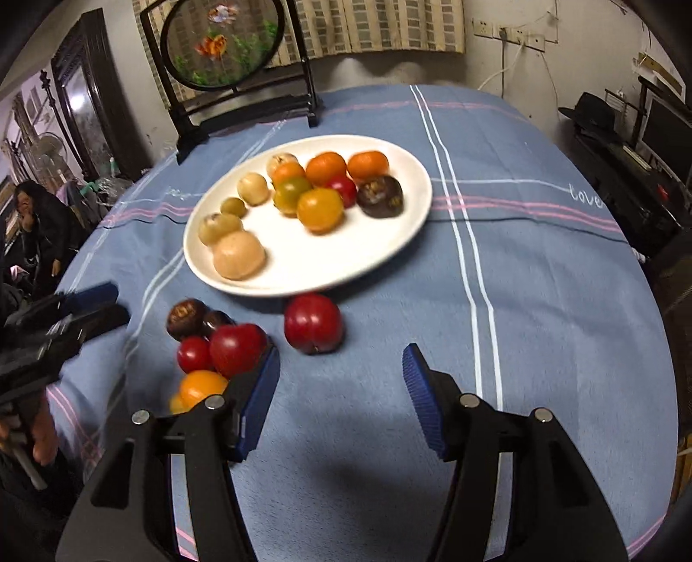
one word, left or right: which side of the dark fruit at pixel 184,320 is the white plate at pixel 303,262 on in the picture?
Right.

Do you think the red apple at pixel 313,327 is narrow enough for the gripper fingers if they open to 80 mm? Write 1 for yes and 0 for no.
1

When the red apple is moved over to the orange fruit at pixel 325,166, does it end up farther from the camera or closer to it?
Farther.

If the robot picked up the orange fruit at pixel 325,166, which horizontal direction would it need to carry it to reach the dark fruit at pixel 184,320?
Left.

